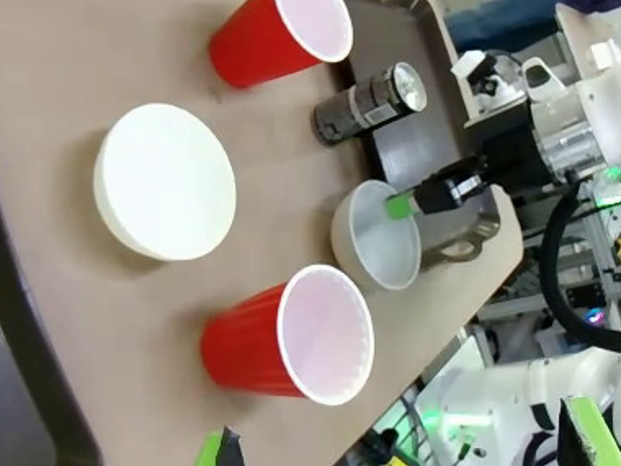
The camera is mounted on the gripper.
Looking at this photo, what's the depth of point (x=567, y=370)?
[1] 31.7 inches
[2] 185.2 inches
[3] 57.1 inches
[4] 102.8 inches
1
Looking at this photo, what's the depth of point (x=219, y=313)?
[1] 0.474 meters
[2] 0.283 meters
1
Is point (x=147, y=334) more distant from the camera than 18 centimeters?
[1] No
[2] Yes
2
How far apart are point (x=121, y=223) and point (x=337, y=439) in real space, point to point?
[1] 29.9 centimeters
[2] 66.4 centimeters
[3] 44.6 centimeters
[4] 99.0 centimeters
1
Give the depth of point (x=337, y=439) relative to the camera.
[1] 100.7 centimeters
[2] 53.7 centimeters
2
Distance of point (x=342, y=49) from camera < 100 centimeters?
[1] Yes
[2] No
1
